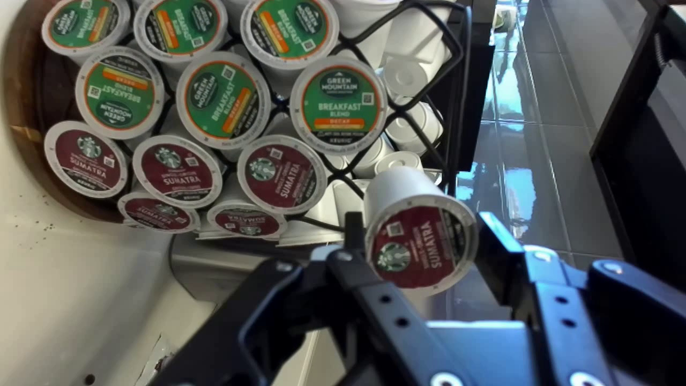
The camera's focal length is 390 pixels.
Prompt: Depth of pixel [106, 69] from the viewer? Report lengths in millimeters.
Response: about 216 millimeters

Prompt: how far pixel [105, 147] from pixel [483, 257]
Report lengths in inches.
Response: about 8.6 inches

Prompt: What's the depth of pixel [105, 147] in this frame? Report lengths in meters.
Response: about 0.232 meters

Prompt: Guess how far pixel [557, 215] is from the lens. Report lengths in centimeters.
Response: about 78.4 centimeters

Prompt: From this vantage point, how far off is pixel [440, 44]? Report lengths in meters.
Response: about 0.235 meters

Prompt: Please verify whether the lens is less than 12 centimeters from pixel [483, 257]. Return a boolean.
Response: false

